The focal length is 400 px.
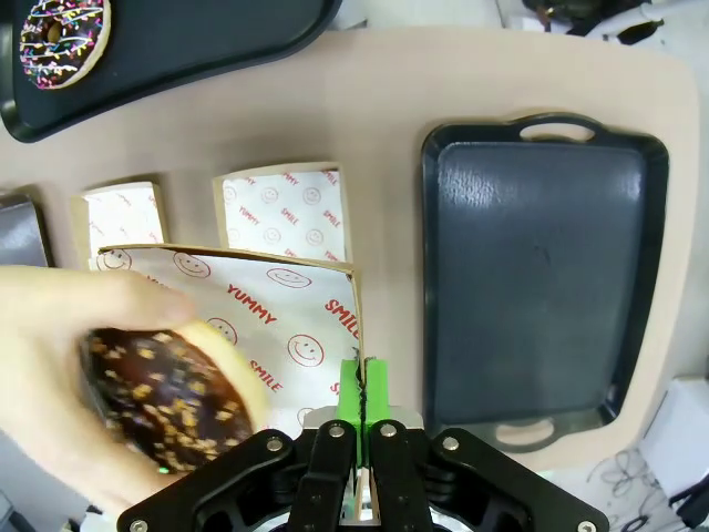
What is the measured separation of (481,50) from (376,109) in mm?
124

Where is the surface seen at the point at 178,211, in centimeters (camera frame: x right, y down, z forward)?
(-19.8, -7.3, 41.7)

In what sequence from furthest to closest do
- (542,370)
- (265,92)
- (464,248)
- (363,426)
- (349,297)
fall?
(542,370) > (464,248) > (265,92) > (349,297) > (363,426)

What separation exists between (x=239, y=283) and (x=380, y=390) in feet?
0.223

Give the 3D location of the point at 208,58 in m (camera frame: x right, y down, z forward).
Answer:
(-0.150, -0.222, 0.350)

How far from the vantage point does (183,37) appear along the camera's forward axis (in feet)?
1.119

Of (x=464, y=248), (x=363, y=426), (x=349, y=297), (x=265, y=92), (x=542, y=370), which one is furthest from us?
(x=542, y=370)

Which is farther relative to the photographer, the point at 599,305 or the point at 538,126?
the point at 599,305

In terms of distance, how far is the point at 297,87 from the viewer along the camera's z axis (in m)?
0.365

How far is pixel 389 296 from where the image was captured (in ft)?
1.440

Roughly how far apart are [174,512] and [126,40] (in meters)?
0.468

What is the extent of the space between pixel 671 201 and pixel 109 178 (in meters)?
0.680

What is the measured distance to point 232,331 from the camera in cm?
16.2

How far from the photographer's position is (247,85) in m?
0.366

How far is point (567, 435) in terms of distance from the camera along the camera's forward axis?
504 mm

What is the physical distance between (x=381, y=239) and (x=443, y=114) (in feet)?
0.470

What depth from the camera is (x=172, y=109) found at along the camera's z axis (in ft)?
1.233

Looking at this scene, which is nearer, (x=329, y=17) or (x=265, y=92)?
(x=329, y=17)

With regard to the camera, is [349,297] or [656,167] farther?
[656,167]

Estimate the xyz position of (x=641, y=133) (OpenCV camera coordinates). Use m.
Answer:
(0.307, -0.153, 0.335)

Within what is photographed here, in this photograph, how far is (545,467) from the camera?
1.741ft

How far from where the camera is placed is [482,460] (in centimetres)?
9.3

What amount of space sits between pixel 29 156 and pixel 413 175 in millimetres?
505
